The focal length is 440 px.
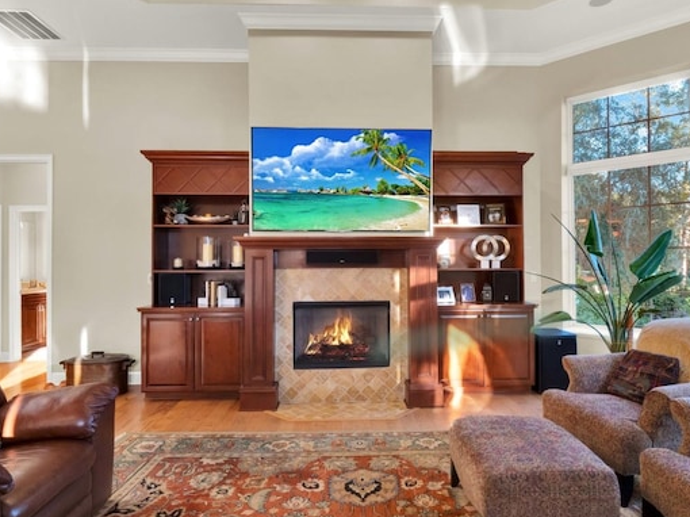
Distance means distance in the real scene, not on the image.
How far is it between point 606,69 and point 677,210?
5.52ft

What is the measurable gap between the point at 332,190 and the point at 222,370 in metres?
2.13

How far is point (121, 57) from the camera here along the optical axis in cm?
499

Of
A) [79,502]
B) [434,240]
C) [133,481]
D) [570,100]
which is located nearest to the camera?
[79,502]

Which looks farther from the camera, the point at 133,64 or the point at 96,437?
the point at 133,64

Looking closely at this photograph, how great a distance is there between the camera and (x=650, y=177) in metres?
4.51

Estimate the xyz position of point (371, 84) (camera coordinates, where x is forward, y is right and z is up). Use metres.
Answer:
(4.37, 0.27, 1.74)

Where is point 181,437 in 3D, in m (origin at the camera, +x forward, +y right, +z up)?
(3.50, -1.29, -1.42)

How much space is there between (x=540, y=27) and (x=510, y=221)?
2033 millimetres

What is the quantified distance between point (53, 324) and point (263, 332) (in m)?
2.60

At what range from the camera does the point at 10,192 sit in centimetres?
638

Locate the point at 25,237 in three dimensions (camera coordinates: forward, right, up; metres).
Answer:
(7.33, -5.26, 0.35)

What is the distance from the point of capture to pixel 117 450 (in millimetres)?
3282

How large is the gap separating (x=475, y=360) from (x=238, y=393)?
8.12 ft

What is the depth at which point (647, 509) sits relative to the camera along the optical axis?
217 cm

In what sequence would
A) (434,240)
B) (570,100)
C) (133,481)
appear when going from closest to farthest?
(133,481) → (434,240) → (570,100)

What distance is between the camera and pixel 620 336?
3.74m

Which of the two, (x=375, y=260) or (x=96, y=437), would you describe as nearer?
(x=96, y=437)

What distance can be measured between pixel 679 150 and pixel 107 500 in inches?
219

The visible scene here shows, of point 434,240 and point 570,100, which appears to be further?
point 570,100

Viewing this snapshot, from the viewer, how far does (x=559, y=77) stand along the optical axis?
499cm

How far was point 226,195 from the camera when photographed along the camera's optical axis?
4.75m

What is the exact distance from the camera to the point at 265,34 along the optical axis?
4.31 m
